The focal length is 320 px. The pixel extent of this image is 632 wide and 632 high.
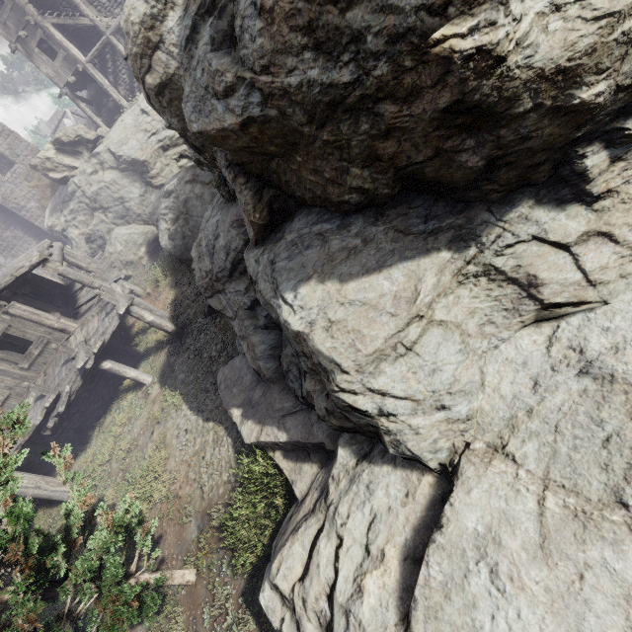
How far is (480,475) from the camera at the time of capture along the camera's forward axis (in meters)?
3.40

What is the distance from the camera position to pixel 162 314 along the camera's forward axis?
563 inches

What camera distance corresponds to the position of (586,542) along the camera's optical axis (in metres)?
2.76

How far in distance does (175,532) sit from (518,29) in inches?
425

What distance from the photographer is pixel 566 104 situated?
2.86 metres

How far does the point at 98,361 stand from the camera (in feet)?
37.3

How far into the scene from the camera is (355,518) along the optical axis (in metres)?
4.17

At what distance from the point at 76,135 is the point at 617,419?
87.3 ft

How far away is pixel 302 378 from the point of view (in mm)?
6035

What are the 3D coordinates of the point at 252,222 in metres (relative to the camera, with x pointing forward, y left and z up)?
(5.29, 1.07, 1.56)

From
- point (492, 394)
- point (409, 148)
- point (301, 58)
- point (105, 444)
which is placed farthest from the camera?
point (105, 444)

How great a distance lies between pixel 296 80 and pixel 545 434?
4462mm

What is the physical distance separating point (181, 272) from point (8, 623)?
43.2ft

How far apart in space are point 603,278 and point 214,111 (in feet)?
16.4

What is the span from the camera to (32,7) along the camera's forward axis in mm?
18312

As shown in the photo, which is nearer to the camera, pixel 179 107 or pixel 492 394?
pixel 492 394

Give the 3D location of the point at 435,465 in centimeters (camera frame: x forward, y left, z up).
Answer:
(381, -145, -180)

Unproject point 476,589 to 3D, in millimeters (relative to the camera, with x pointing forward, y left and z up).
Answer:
(2967, -1507, -2563)

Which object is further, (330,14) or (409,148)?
(409,148)

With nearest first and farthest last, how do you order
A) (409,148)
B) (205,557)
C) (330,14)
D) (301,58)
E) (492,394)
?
(330,14) < (301,58) < (409,148) < (492,394) < (205,557)

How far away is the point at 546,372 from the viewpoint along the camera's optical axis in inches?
140

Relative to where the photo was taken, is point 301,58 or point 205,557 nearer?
point 301,58

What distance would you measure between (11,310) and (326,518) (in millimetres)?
13287
